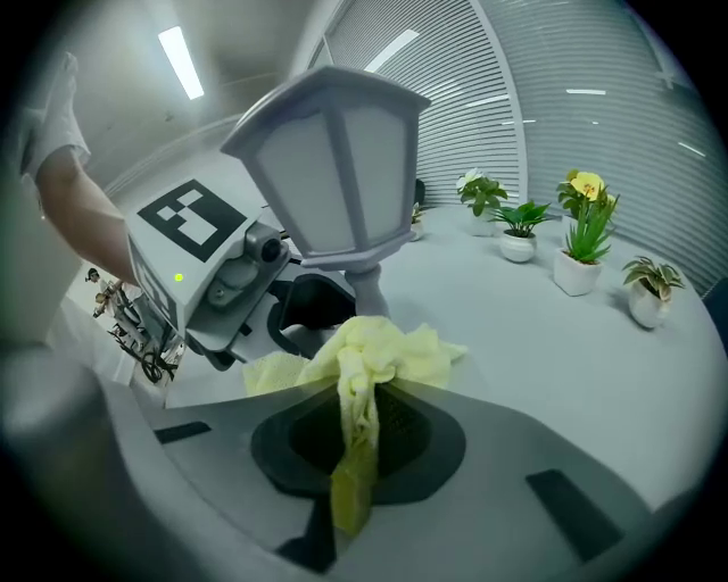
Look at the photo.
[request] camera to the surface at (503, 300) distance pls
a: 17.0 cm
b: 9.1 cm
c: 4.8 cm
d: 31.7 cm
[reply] a
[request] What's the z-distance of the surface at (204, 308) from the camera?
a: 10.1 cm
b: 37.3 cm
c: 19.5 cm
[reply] a
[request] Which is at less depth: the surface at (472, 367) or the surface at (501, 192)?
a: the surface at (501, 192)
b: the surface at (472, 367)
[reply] b
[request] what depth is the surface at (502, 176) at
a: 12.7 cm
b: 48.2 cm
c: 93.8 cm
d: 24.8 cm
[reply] b
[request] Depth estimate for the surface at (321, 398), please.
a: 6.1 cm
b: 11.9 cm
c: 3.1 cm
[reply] a
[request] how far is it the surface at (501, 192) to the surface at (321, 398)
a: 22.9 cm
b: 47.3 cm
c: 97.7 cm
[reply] b
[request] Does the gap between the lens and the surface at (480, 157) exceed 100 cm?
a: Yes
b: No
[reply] b
